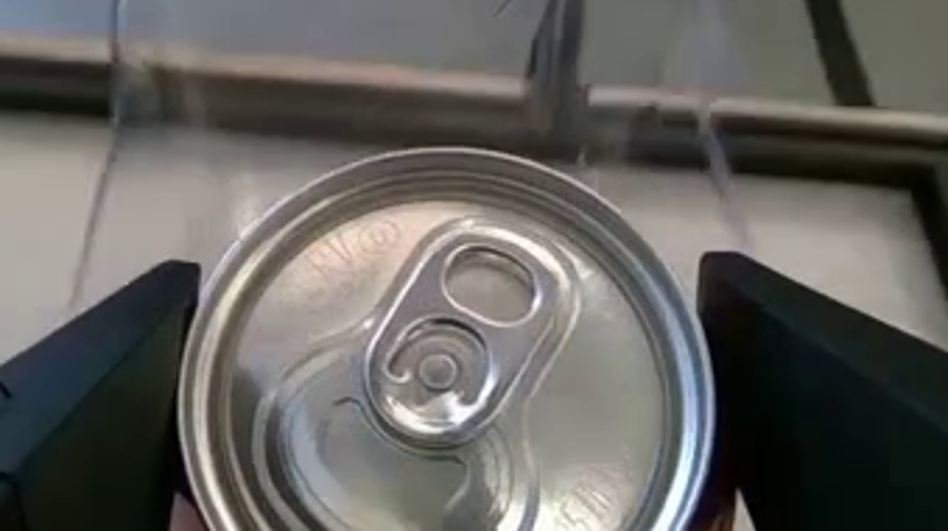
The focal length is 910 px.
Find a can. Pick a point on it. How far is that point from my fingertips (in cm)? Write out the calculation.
Where the fingertips would meet: at (457, 294), depth ≈ 10.9 cm
Can: at (448, 375), depth ≈ 9.0 cm
Ahead = object depth - fingertip depth = 9.0 - 10.9 = -1.9 cm
Right of the fingertips ≈ -0.3 cm
Down from the fingertips ≈ 0.5 cm
Distance = √(ahead² + right² + down²) = √((-1.9)² + (-0.3)² + 0.5²) = 2.0 cm
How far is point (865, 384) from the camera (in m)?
0.07
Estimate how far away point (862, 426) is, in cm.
7.2
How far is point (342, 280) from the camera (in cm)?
9.7
